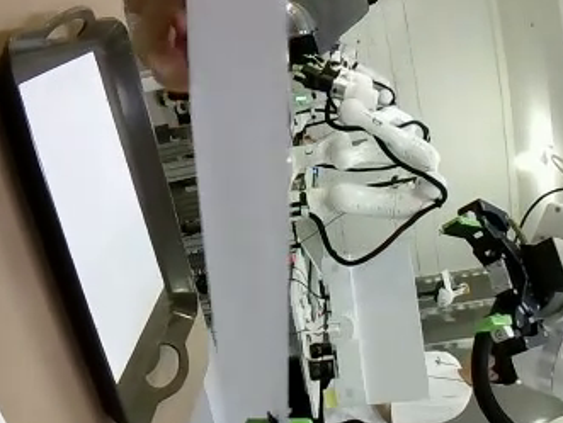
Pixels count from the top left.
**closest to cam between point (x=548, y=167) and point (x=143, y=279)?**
point (x=143, y=279)

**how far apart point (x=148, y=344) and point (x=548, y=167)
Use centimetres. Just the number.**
417.0

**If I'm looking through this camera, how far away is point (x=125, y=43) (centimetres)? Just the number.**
68.4

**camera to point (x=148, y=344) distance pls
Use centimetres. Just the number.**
67.2

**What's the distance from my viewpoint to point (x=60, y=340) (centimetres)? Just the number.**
49.4

